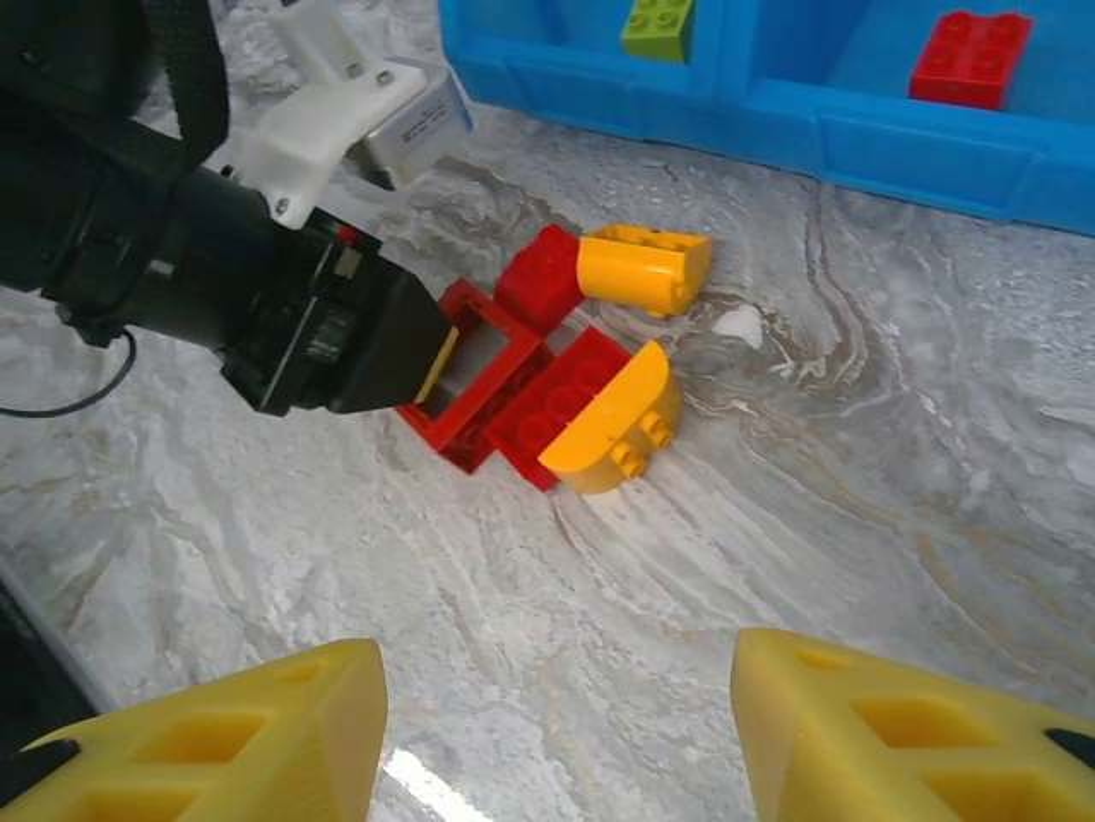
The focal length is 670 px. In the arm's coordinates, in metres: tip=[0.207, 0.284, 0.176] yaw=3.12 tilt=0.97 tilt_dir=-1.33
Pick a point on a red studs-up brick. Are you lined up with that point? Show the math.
Red studs-up brick: pixel (970, 55)
Going straight down, the gripper lands at: (724, 715)
Offset right in the picture ≈ 0.125 m
Offset up in the picture ≈ 0.216 m
Picture right, in the arm's axes = (cos(yaw), sin(yaw)) = (cos(3.12), sin(3.12)) = (-1.000, 0.022)
Picture up, in the arm's axes = (-sin(yaw), cos(yaw)) = (-0.022, -1.000)
Move = offset right · picture right + offset up · picture up = 0.125 · (-1.000, 0.022) + 0.216 · (-0.022, -1.000) = (-0.130, -0.213) m
New position = tip + move = (0.207, 0.284) + (-0.130, -0.213) = (0.077, 0.071) m
Distance to move = √((-0.130)² + (-0.213)²) = 0.250 m
Lined up (within 0.02 m)? 0.250 ≥ 0.02, so no
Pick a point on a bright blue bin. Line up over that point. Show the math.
Bright blue bin: pixel (793, 84)
Going straight down, the gripper lands at: (724, 715)
Offset right in the picture ≈ 0.062 m
Offset up in the picture ≈ 0.210 m
Picture right, in the arm's axes = (cos(yaw), sin(yaw)) = (cos(3.12), sin(3.12)) = (-1.000, 0.022)
Picture up, in the arm's axes = (-sin(yaw), cos(yaw)) = (-0.022, -1.000)
Move = offset right · picture right + offset up · picture up = 0.062 · (-1.000, 0.022) + 0.210 · (-0.022, -1.000) = (-0.067, -0.209) m
New position = tip + move = (0.207, 0.284) + (-0.067, -0.209) = (0.140, 0.075) m
Distance to move = √((-0.067)² + (-0.209)²) = 0.219 m
Lined up before moving (within 0.02 m)? 0.219 ≥ 0.02, so no
